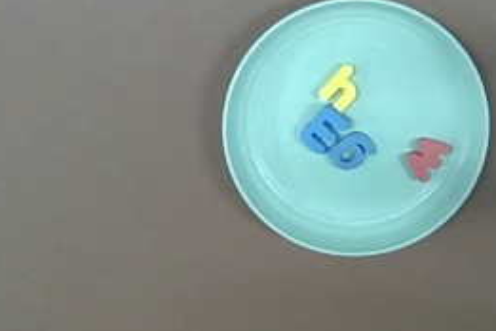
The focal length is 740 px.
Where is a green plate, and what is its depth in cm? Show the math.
Pixel: (356, 214)
Opposite edges: (221, 126), (489, 126)
Size in the image = 489 - 221 = 268 px
True size: about 20.1 cm
Distance from the camera = focal length * true size / size in the image = 740 * 20.1 / 268 = 55.5 cm
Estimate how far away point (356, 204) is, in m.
0.586
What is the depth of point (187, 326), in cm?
61.3
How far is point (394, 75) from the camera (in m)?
0.565
